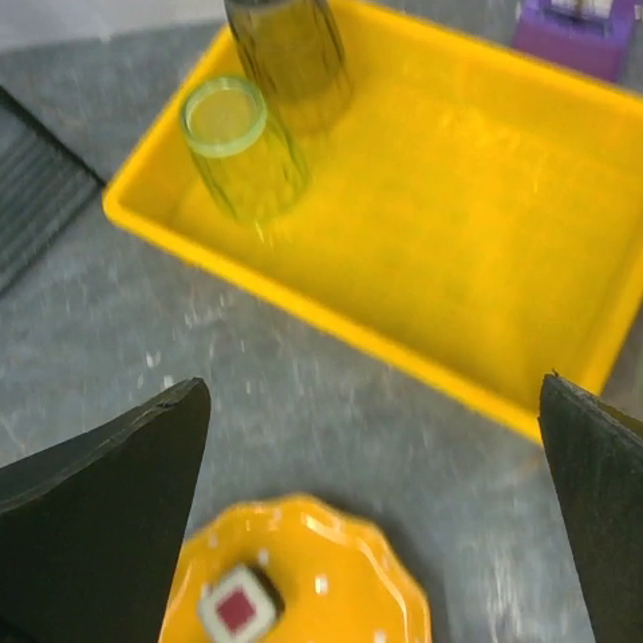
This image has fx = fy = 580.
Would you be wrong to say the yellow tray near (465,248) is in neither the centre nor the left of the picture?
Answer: No.
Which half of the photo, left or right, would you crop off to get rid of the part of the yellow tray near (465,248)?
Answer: Right.
